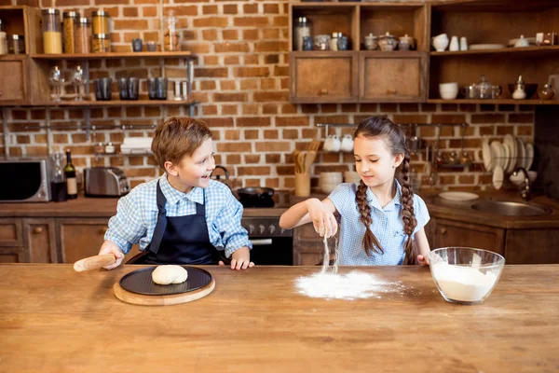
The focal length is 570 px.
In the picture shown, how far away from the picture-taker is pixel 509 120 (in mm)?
3688

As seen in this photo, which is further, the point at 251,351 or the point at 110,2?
the point at 110,2

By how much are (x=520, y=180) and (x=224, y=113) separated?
187 cm

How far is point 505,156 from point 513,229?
2.75ft

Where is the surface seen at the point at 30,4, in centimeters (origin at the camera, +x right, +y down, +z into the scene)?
(-156, -114, 360)

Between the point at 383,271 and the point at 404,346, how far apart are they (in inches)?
21.2

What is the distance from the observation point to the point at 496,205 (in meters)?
3.39

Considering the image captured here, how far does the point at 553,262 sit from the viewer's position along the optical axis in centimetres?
291

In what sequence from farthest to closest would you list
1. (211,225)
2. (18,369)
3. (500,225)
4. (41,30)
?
(41,30)
(500,225)
(211,225)
(18,369)

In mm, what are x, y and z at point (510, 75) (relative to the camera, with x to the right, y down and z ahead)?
(1433, -692, 3572)

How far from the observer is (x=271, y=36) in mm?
3594

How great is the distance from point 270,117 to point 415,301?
2.34 meters

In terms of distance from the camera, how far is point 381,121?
212 cm

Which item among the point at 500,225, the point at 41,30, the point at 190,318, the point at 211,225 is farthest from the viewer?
the point at 41,30

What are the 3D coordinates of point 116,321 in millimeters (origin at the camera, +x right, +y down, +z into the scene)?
(-387, 321, 1369)

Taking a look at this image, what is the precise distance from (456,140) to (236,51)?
5.00ft

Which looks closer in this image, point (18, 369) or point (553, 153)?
point (18, 369)

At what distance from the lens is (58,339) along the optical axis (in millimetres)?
1272

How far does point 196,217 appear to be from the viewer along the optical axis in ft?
7.32

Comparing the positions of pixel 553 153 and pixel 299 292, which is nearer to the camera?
pixel 299 292

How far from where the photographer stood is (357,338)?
4.15 ft

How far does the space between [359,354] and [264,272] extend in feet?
1.98

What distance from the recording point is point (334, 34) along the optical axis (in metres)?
3.42
